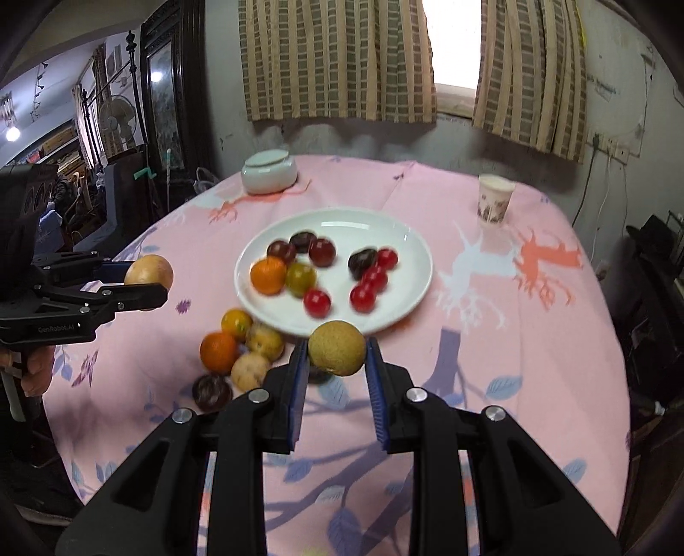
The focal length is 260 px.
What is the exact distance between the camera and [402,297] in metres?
0.309

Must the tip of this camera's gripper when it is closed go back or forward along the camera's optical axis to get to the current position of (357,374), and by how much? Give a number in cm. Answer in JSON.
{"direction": "forward", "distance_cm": 11.9}

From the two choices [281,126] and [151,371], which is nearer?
[151,371]

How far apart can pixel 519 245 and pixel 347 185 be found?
38.6 centimetres

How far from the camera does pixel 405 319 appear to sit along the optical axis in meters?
0.293

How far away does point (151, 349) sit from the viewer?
269mm

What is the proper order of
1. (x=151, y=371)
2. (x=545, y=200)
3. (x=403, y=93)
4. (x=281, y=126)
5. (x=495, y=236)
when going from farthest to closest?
(x=281, y=126)
(x=403, y=93)
(x=545, y=200)
(x=495, y=236)
(x=151, y=371)

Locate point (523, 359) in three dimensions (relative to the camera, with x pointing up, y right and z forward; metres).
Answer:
(-0.088, 0.205, 0.229)

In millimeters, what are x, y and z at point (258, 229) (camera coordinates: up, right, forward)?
(92, -147, 461)

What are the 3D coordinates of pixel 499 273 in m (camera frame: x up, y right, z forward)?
(0.009, 0.233, 0.331)

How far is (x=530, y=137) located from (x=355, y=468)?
3.347 feet

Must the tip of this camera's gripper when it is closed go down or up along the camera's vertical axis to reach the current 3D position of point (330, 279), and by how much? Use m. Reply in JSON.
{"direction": "up", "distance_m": 0.036}

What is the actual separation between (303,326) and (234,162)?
152.1 centimetres

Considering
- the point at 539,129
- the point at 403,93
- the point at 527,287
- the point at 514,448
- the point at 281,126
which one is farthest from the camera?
the point at 281,126

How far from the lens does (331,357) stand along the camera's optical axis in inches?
4.22

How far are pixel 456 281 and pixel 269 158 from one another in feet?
1.572

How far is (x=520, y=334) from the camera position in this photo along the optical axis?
0.252 metres

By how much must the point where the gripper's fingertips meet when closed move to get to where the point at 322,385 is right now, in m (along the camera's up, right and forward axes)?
(-0.067, -0.016, 0.112)

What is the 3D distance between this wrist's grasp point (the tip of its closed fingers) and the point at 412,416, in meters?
0.062

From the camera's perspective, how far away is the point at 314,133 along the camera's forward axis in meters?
1.144

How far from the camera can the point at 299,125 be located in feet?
3.751

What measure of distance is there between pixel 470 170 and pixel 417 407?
3.797 feet

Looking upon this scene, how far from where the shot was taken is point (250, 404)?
73 mm

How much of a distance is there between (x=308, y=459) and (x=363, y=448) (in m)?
0.048

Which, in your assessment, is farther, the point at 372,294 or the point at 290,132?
the point at 290,132

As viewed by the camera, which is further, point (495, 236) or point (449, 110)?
point (449, 110)

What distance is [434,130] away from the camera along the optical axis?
0.920 metres
